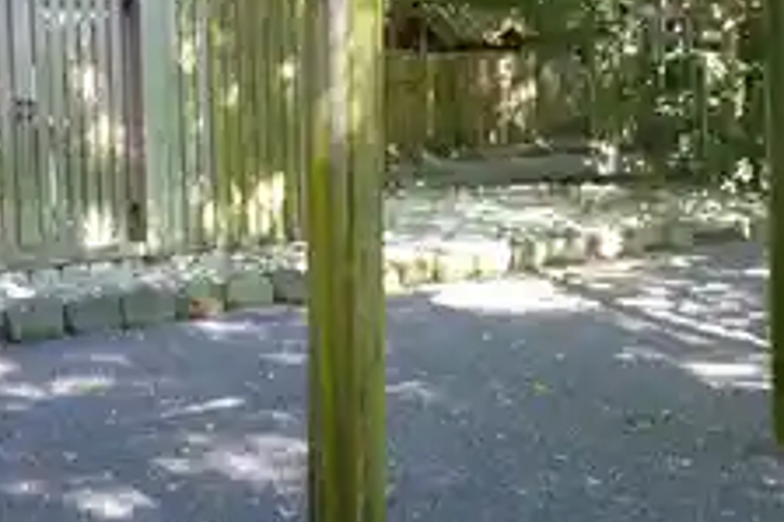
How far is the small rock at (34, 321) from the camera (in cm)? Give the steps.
Endpoints: (4, 320), (66, 320)
Real size ≈ 30.6 cm
Size in pixels = 66 - 4 = 62 px
Focal length ≈ 1260 px
Depth = focal length · real size / size in pixels = 1260 · 30.6 / 62 = 621.9 cm
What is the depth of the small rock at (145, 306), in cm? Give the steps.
Endpoints: (121, 306), (175, 306)
Real size ≈ 28.2 cm
Size in pixels = 175 - 121 = 54 px
Depth = focal length · real size / size in pixels = 1260 · 28.2 / 54 = 658.0 cm
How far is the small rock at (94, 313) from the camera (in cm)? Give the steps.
Endpoints: (65, 313), (122, 313)
Real size ≈ 29.3 cm
Size in pixels = 122 - 65 = 57 px
Depth = focal length · real size / size in pixels = 1260 · 29.3 / 57 = 647.7 cm
